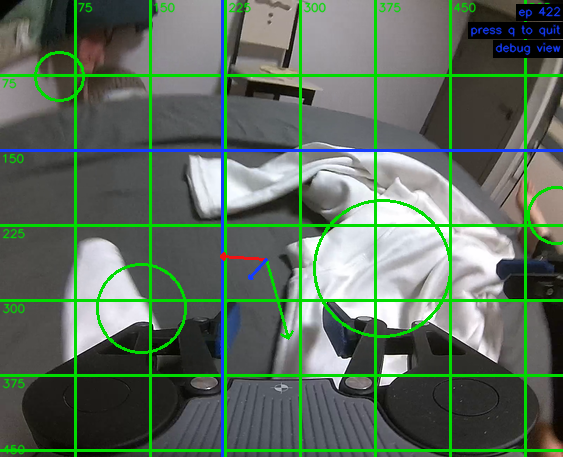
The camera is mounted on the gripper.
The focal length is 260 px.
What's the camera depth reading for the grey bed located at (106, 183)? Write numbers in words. Twenty-one centimetres
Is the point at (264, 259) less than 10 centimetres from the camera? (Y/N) N
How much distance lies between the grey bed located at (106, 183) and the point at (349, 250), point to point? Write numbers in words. Twenty-three centimetres
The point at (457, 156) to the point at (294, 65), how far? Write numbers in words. One hundred seventy-nine centimetres
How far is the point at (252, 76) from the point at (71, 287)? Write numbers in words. One hundred twenty-two centimetres
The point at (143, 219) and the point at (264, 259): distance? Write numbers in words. Eleven centimetres
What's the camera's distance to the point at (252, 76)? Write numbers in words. One hundred four centimetres
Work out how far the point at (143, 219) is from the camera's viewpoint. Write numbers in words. Twenty centimetres
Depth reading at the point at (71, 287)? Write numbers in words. Thirteen centimetres
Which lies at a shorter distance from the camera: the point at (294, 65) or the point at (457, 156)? The point at (294, 65)
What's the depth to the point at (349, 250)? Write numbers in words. Twenty centimetres
